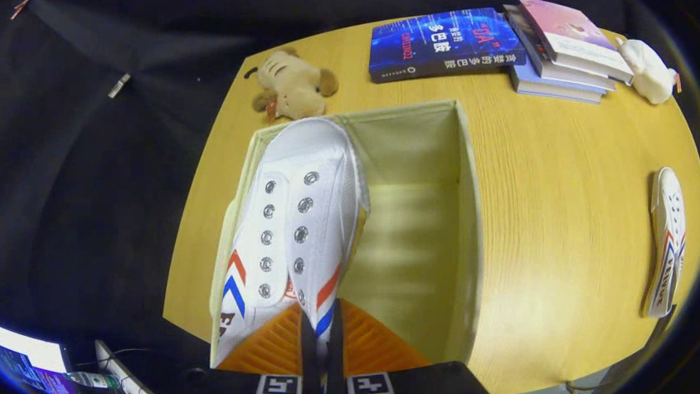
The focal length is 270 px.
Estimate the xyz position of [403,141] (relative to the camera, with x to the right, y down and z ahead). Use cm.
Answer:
(5.2, -6.0, 25.2)

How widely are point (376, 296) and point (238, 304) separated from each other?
0.721 ft

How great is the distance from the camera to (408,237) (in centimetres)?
33.1

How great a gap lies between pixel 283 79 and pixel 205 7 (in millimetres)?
467

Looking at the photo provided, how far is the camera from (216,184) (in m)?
0.515

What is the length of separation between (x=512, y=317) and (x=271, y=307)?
27.6 cm

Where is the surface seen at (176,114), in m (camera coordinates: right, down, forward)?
(-0.644, -0.360, 0.828)

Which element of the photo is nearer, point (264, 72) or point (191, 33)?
point (264, 72)

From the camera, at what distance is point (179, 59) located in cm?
69.0

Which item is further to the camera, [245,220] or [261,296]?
[245,220]

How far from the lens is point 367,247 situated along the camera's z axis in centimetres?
34.6

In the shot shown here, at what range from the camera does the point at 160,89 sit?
2.425 feet

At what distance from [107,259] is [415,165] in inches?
35.99

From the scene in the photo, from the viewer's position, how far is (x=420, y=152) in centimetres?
26.9

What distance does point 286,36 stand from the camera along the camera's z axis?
2.169 feet

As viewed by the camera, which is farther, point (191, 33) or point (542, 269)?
point (191, 33)

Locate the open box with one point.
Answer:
[469, 216]

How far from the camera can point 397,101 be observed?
42.8 centimetres
